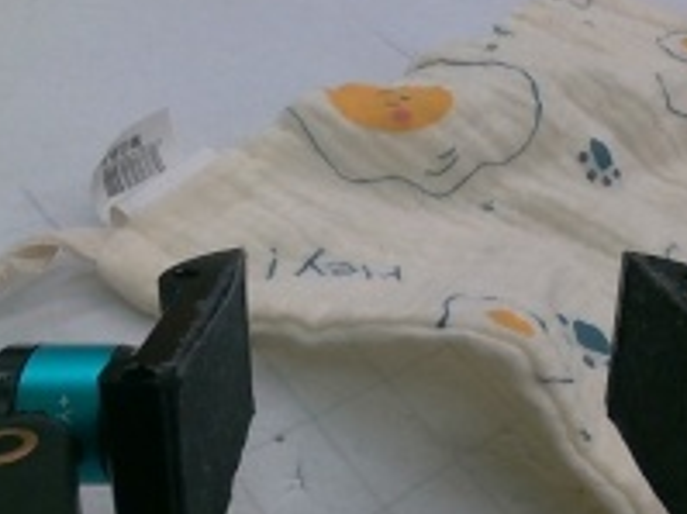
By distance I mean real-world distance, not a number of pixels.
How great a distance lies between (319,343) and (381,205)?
0.153ft

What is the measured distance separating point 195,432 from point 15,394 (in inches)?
0.73

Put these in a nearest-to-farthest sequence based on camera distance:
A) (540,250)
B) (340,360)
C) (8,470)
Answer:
1. (8,470)
2. (340,360)
3. (540,250)

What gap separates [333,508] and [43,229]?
98mm

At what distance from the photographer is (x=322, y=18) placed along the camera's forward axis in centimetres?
29.1

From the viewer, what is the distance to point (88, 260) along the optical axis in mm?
175

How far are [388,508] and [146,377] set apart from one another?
8.6 centimetres

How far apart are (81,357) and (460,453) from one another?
96 millimetres

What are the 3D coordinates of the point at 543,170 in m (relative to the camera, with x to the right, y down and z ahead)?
(0.059, -0.025, 0.221)

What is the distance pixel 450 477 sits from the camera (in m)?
0.15

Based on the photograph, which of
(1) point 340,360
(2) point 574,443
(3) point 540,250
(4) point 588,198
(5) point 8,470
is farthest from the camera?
(4) point 588,198

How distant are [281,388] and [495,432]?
0.153 ft

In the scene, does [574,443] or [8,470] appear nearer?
[8,470]

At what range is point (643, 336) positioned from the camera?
0.09 m

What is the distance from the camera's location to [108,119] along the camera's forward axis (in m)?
0.22

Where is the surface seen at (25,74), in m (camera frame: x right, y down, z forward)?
(-0.097, -0.056, 0.232)

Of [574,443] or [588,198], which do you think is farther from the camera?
[588,198]

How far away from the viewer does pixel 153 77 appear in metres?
0.24

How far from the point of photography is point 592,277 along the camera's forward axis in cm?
19.3

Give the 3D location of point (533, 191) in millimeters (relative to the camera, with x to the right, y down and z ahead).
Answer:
(54, -18, 212)

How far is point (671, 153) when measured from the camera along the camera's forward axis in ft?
0.81

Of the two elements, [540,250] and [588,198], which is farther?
[588,198]

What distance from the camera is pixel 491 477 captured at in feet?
0.49
